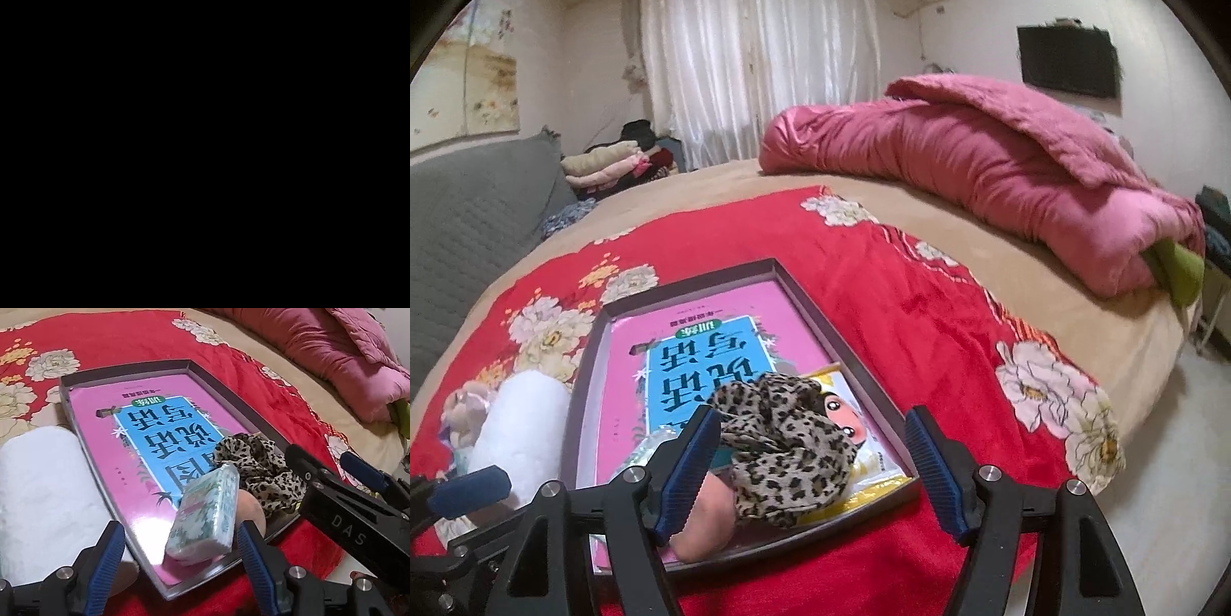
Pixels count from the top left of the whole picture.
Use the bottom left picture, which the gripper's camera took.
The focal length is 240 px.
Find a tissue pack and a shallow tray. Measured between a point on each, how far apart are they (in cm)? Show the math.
Tissue pack: at (205, 515), depth ~ 16.1 cm
Shallow tray: at (222, 390), depth ~ 35.1 cm
Gap in the image plane ~ 15.3 cm
Depth gap = 35.1 - 16.1 = 19.0 cm
Straight-line distance = sqrt(gap in the image plane**2 + depth gap**2) = sqrt(15.3**2 + 19.0**2) = 24.4 cm
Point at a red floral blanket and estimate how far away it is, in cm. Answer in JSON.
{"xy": [115, 339], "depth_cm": 47.6}
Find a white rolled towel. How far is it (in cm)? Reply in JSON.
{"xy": [41, 491], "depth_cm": 12.9}
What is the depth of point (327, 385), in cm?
55.9
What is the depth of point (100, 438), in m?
0.26
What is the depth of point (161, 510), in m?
0.22
